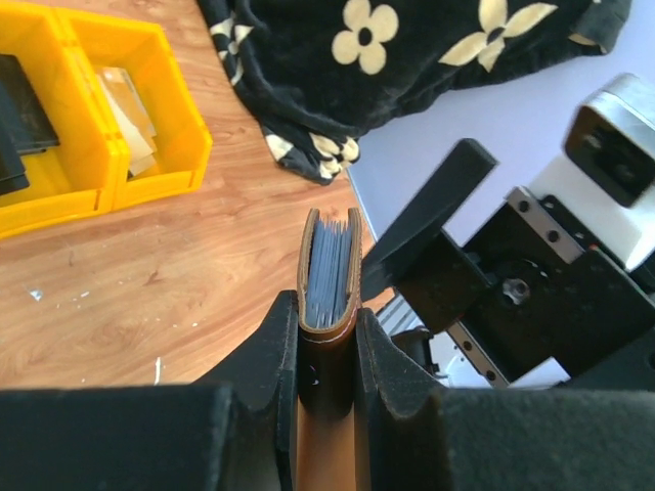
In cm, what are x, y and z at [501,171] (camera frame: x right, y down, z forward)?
(33.3, -14.2, 83.7)

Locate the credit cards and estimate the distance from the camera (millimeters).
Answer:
(329, 267), 121 millimeters

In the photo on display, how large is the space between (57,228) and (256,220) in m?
0.27

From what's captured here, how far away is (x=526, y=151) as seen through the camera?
807mm

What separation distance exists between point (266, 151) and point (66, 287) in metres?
0.38

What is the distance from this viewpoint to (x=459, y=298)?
23.9cm

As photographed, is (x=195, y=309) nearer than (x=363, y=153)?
Yes

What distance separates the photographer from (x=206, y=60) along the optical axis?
65.4 centimetres

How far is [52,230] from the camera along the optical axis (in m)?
0.41

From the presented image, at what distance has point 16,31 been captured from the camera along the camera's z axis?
1.257 feet

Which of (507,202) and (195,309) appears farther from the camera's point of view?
(195,309)

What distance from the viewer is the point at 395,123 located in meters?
0.91

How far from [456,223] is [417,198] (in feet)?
2.37

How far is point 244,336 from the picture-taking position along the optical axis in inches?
22.04

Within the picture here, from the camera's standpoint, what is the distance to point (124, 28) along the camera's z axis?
454 millimetres

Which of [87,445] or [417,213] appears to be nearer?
[87,445]

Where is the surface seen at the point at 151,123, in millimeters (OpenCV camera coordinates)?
(-206, -144, 522)

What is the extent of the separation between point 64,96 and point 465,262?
37.7cm
